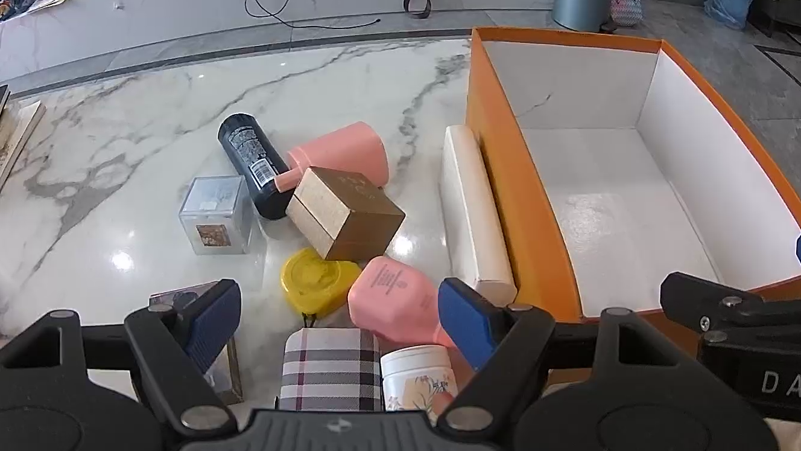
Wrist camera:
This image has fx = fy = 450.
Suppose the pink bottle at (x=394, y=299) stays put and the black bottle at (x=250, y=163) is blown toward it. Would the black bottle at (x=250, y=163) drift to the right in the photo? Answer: yes
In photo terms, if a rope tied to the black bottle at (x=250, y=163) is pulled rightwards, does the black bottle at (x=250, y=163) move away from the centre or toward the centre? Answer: toward the centre
